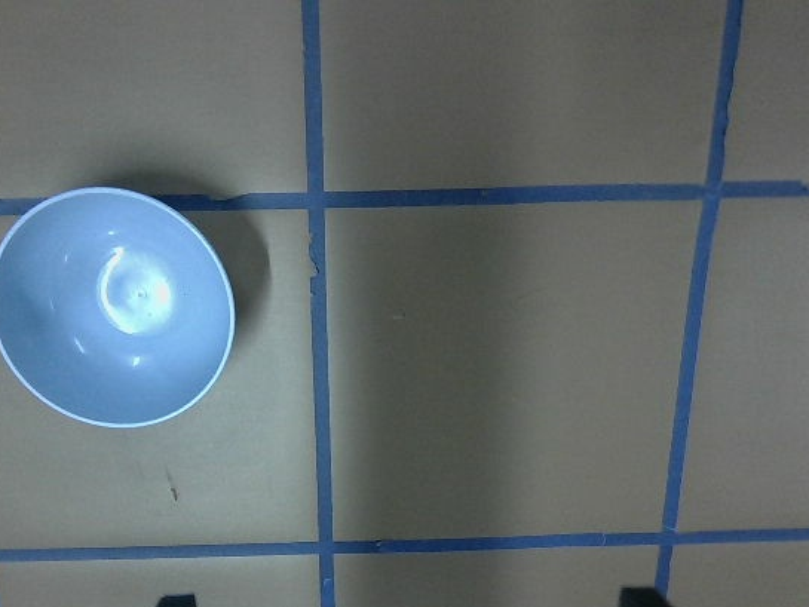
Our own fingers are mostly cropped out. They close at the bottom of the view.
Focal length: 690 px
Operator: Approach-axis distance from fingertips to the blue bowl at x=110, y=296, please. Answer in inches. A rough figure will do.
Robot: 11 inches ahead.
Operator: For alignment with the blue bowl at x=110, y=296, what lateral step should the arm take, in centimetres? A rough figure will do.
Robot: Maybe 16 centimetres left.
